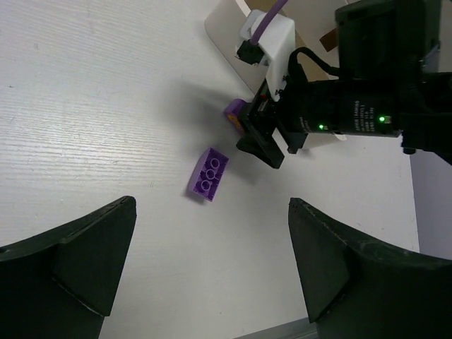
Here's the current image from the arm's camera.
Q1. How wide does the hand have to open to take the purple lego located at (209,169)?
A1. 3.6 cm.

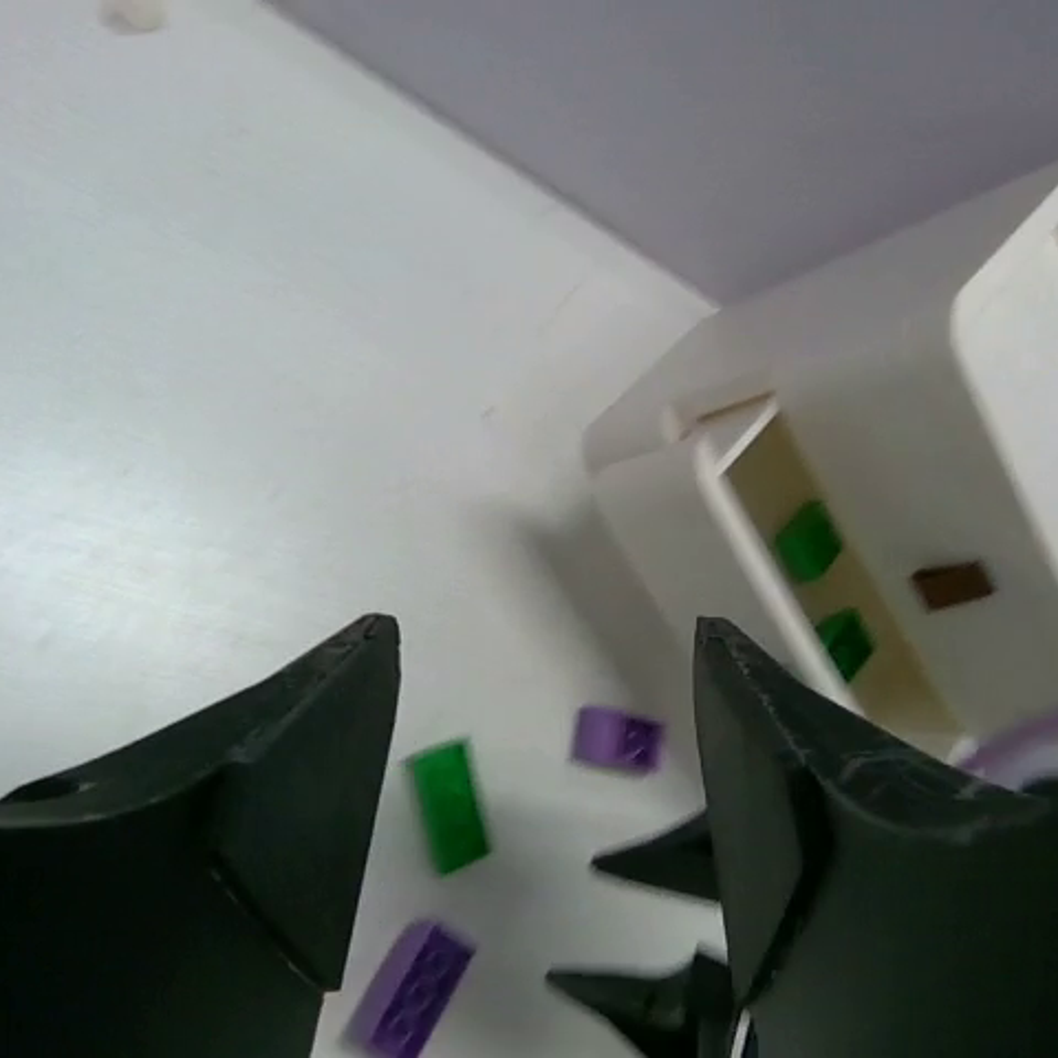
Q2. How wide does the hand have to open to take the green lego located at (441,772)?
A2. 3.0 cm.

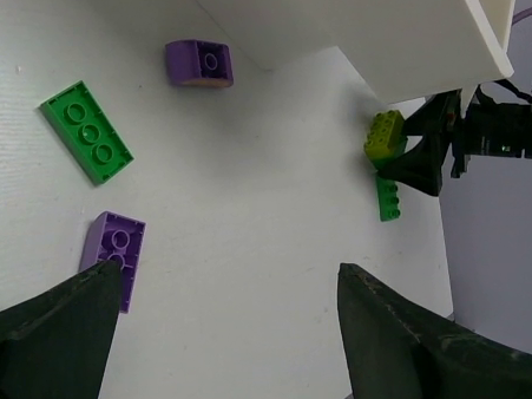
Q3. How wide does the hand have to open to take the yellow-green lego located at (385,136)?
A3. 4.0 cm.

